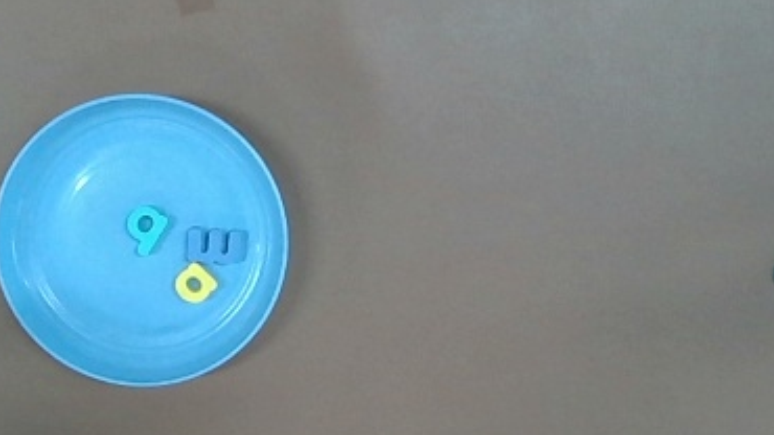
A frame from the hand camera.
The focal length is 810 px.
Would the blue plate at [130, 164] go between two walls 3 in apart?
no
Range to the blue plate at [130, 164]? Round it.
Somewhere near 55 cm.
